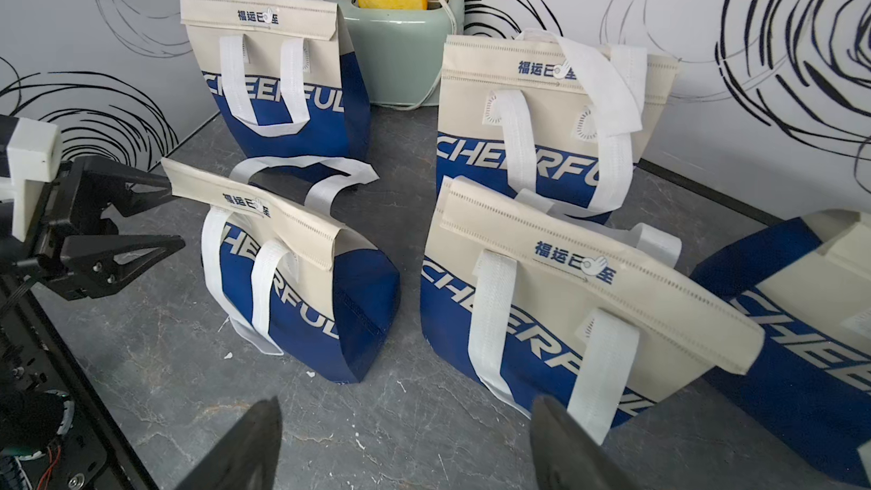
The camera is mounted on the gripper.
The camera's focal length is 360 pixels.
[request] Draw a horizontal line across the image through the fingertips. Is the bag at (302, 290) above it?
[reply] Yes.
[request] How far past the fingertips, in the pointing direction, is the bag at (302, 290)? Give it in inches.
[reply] The along-axis distance from the fingertips to the bag at (302, 290) works out to 6.6 inches.
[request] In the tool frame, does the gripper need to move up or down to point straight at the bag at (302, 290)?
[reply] In gripper coordinates, pointing straight at the bag at (302, 290) requires the gripper to move down.
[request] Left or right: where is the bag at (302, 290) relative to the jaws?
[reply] For alignment with the bag at (302, 290), the direction of travel is left.
